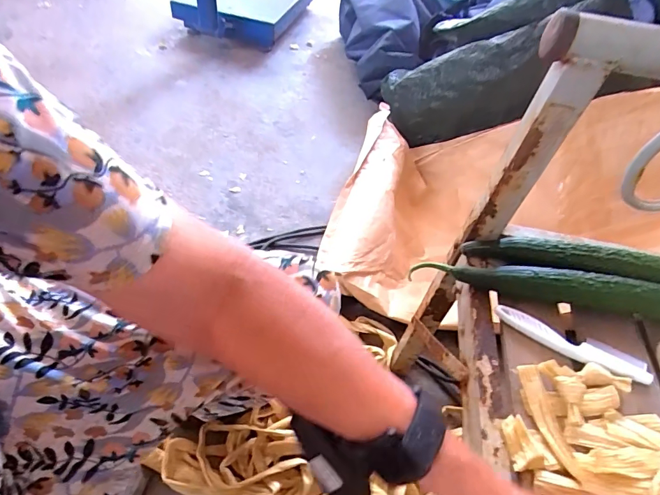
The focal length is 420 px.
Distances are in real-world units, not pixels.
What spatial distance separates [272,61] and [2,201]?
1210mm

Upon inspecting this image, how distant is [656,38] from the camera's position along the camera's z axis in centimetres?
28.6

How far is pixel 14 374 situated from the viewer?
0.271 meters

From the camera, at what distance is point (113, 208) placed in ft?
0.609

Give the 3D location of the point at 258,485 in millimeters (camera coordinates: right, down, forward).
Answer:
(-98, 323, 571)

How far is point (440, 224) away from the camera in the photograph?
0.924 meters

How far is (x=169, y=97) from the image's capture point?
3.695 ft

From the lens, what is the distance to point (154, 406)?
290 mm

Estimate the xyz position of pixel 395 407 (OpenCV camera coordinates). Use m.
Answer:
(0.038, 0.094, 0.251)

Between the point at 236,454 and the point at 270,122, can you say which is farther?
the point at 270,122

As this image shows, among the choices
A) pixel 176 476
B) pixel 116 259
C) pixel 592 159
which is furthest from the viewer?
pixel 592 159

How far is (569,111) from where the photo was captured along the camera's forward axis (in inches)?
13.29

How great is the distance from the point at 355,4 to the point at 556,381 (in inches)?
46.56

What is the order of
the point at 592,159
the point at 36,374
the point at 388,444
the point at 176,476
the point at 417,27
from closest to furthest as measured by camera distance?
the point at 388,444 < the point at 36,374 < the point at 176,476 < the point at 592,159 < the point at 417,27

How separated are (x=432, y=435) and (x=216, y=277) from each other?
152mm

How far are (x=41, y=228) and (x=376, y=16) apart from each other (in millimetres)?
1267

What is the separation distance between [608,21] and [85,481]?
1.595 feet

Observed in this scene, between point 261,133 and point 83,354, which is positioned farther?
point 261,133

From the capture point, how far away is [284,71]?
1.257 meters

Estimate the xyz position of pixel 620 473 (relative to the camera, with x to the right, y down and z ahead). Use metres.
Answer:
(0.205, 0.160, 0.307)

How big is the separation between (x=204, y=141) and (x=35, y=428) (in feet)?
2.743

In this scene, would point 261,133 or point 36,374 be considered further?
point 261,133

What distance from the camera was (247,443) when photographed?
0.614 m
